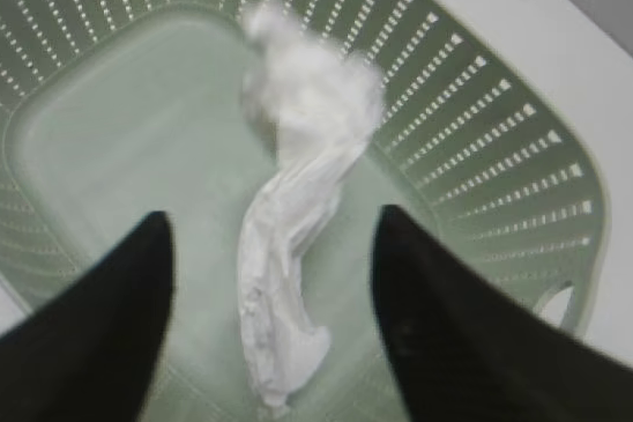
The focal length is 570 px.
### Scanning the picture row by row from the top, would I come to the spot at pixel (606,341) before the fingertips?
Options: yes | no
no

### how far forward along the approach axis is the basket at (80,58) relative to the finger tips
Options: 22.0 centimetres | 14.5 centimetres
14.5 centimetres

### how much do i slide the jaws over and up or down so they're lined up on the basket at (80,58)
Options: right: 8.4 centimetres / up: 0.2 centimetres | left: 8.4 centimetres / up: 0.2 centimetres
left: 8.4 centimetres / up: 0.2 centimetres

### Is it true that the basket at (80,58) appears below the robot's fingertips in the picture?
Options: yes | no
no

